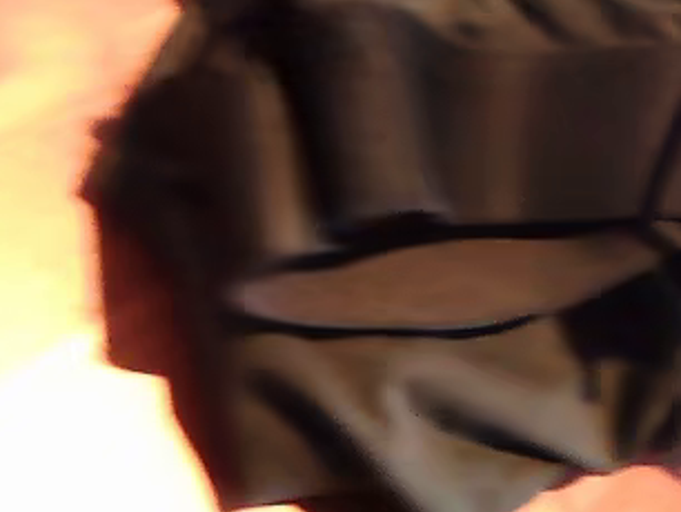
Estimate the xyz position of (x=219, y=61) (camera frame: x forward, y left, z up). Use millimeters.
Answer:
(170, 20, 32)

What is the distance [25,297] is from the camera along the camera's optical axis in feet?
0.564

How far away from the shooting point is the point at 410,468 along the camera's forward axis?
0.177 meters

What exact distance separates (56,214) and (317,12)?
0.059 m

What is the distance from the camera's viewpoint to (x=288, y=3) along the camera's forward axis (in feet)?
0.554

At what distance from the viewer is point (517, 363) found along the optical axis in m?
0.200

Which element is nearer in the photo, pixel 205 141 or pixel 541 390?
pixel 205 141

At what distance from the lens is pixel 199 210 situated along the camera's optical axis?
16.9 centimetres

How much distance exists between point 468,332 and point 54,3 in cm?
10.2

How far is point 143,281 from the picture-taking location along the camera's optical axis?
185 millimetres

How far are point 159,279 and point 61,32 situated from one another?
0.052m

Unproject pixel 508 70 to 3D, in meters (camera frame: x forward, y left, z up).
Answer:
(0.179, -0.028, 0.031)

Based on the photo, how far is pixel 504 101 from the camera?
18.0 cm

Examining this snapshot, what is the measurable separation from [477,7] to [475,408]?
0.236 feet

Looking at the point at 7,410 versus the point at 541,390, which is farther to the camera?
the point at 541,390

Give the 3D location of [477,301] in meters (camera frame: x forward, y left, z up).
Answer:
(0.187, -0.025, -0.009)

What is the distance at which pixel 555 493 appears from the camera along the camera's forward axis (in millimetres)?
219

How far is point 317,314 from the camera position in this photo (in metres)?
0.173

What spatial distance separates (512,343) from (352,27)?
0.072 meters
